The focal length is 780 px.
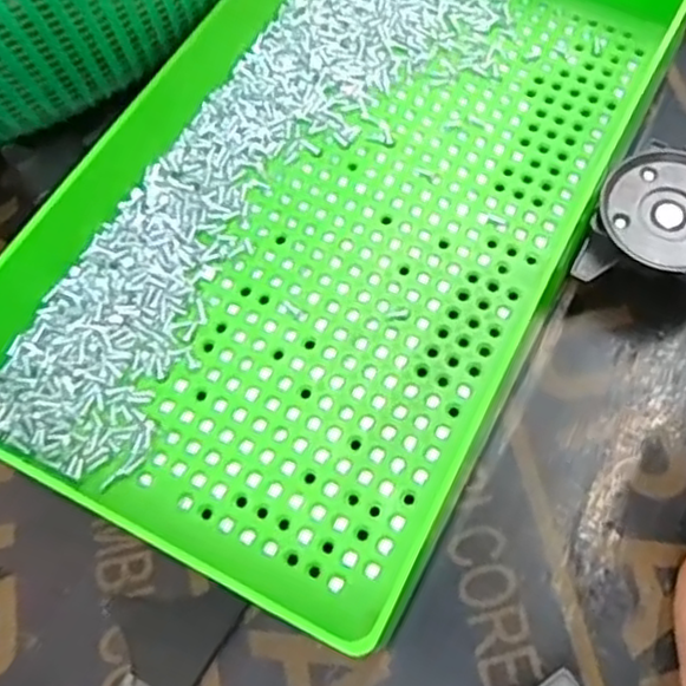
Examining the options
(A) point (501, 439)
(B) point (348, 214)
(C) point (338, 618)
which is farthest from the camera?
(B) point (348, 214)

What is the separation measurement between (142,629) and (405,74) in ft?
0.648

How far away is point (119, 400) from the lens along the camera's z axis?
24.3 centimetres

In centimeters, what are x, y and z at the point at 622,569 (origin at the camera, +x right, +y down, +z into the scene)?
(7.8, 6.3, 21.3)

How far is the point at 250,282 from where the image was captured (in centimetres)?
25.4

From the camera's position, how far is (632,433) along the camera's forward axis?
0.742ft

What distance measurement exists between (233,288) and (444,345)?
0.230ft

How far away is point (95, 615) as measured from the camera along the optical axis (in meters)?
0.233

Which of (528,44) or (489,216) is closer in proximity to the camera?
(489,216)

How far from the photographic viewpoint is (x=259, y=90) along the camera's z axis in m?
0.281

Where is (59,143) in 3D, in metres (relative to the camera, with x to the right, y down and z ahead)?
(-0.097, -0.070, 0.285)

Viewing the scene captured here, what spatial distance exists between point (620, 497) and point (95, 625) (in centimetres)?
15.1

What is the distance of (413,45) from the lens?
0.927ft

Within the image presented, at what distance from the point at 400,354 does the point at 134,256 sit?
0.302 ft

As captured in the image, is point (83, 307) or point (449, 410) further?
point (83, 307)

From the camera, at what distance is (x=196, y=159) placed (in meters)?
0.273

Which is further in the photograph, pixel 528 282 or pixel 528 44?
pixel 528 44

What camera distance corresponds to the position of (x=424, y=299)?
241 mm

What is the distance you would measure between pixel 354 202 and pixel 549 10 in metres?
0.112

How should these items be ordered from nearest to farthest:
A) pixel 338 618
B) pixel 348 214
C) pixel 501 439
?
1. pixel 338 618
2. pixel 501 439
3. pixel 348 214

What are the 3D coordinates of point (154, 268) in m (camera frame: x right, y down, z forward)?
(-0.059, -0.024, 0.258)

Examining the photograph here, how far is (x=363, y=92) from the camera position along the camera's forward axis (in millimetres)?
277

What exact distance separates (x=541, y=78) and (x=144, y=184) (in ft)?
0.471
